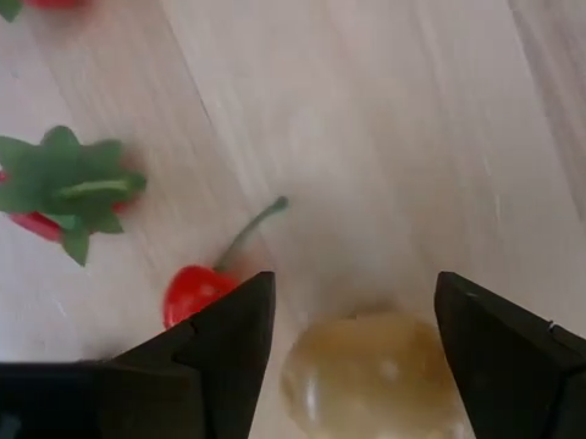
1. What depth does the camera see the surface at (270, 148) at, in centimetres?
12.7 centimetres
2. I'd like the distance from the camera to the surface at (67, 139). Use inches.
4.9 inches
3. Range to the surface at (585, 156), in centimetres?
10.6 centimetres
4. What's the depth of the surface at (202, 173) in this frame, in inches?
5.3 inches
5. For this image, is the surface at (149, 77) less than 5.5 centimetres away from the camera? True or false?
False
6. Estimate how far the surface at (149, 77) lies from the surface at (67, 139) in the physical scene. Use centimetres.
3.2 centimetres
